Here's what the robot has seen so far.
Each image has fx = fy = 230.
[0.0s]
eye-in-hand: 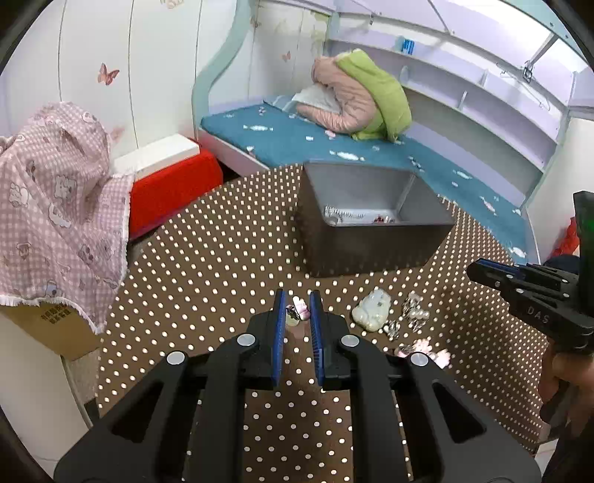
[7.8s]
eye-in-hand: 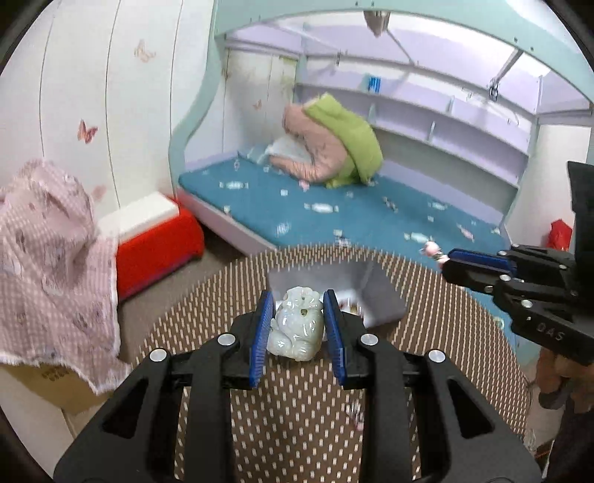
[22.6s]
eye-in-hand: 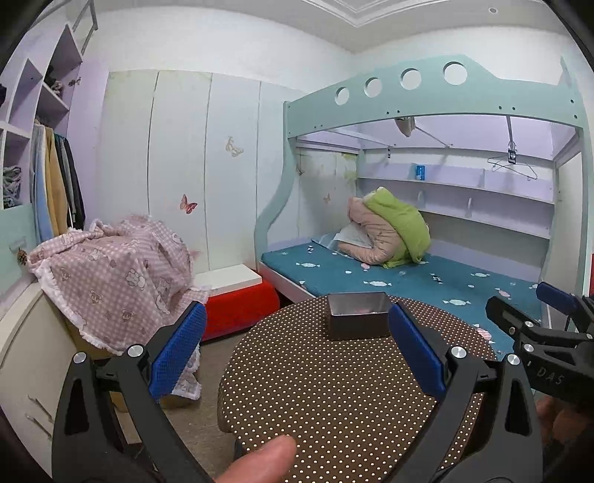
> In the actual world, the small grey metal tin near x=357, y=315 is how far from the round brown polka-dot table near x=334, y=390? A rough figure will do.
161 millimeters.
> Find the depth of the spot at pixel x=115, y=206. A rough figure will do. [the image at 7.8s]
998 millimeters.
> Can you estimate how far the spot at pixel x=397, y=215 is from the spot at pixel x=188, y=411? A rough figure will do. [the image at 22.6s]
1785 millimeters.
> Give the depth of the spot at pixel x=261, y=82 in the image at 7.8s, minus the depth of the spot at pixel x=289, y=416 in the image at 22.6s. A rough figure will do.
1132 millimeters.
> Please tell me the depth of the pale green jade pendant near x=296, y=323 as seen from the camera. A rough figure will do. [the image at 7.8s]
110 millimeters.
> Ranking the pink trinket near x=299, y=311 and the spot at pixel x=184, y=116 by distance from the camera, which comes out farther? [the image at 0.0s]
The spot at pixel x=184, y=116.
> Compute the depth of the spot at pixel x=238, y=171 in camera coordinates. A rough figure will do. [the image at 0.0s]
1073 millimeters.
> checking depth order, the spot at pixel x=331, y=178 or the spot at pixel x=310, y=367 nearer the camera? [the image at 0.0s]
The spot at pixel x=310, y=367.
